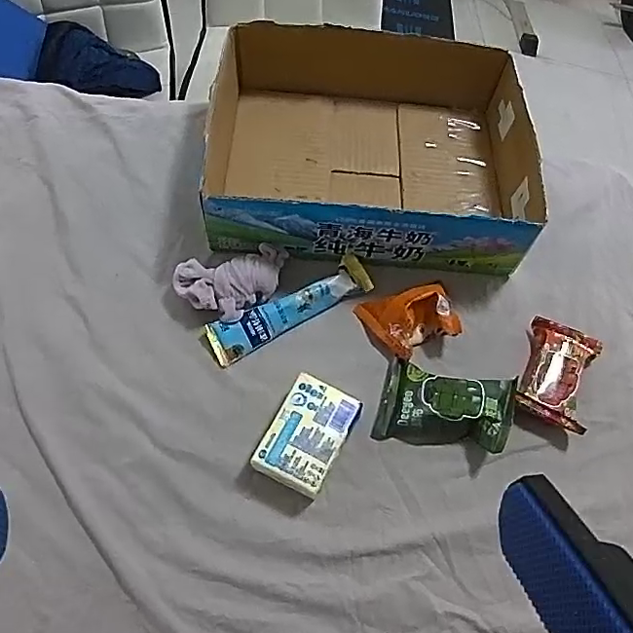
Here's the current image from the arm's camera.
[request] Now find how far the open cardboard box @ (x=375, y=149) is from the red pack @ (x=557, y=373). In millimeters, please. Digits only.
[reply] 321
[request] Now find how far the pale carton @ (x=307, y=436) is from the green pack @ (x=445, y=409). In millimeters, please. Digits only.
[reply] 125
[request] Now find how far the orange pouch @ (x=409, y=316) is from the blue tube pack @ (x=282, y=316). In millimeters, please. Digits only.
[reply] 118
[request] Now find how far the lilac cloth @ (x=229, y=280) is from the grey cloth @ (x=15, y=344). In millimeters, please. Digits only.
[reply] 223
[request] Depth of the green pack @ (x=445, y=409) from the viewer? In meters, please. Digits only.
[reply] 0.497
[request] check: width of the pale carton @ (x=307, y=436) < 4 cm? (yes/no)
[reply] No
